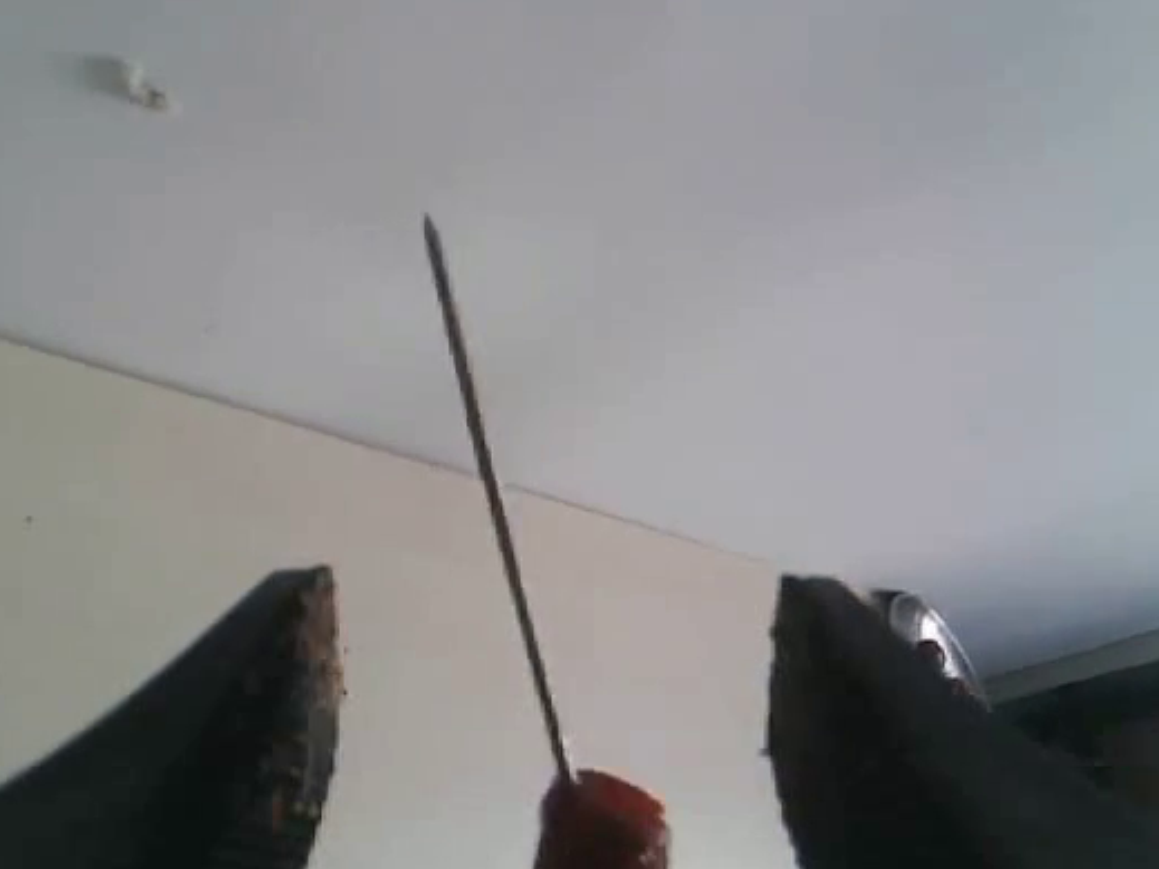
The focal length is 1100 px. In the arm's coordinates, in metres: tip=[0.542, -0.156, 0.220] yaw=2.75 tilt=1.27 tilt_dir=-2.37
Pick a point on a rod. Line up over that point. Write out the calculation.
Rod: at (432, 235)
Where the gripper would land: left of the picture
Gap right in the picture ≈ 0.080 m
Gap up in the picture ≈ 0.214 m
Picture right, in the arm's axes = (cos(yaw), sin(yaw)) = (cos(2.75), sin(2.75)) = (-0.924, 0.382)
Picture up, in the arm's axes = (-sin(yaw), cos(yaw)) = (-0.382, -0.924)
Move = gap right * picture right + gap up * picture up = 0.080 * (-0.924, 0.382) + 0.214 * (-0.382, -0.924) = (-0.156, -0.167) m
Goal = tip + move = (0.542, -0.156) + (-0.156, -0.167) = (0.386, -0.323) m
Distance to move = sqrt((-0.156)^2 + (-0.167)^2) = 0.229 m
Already lined up (within 0.02 m)? 0.229 >= 0.02, so no
